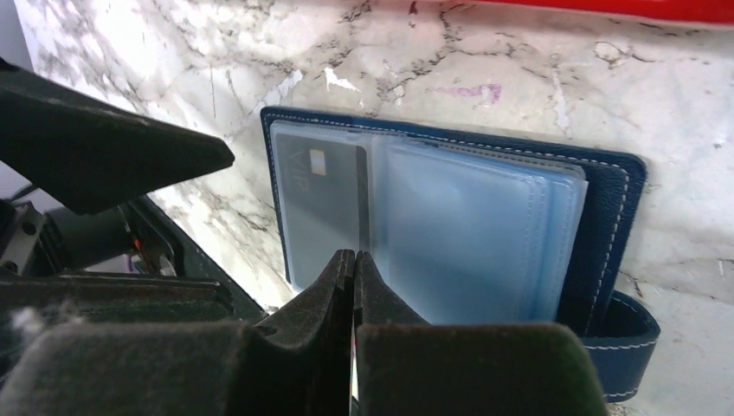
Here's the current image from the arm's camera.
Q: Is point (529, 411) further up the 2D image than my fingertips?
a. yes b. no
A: b
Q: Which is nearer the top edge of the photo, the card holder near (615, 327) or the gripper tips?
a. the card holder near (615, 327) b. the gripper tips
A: b
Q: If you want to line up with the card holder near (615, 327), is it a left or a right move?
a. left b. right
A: b
